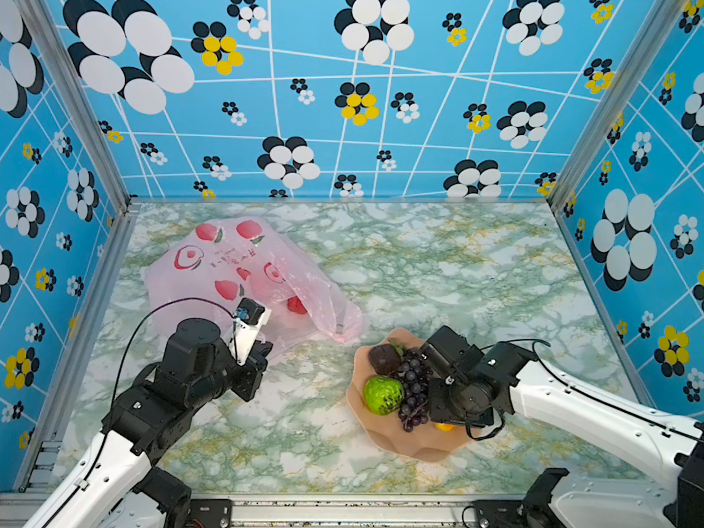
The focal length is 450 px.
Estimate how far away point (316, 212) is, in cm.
121.1
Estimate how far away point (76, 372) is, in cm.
95.1
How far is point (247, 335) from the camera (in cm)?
66.2
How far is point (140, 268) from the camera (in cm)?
109.7
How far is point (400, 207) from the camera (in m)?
1.219
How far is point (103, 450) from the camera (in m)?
0.504
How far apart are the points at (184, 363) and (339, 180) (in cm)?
77.8
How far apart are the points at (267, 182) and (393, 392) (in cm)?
65.1
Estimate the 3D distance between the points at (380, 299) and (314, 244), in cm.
22.3
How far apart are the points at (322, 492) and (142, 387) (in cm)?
40.4
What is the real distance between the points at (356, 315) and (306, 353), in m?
0.131
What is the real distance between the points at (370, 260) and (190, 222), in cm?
47.9
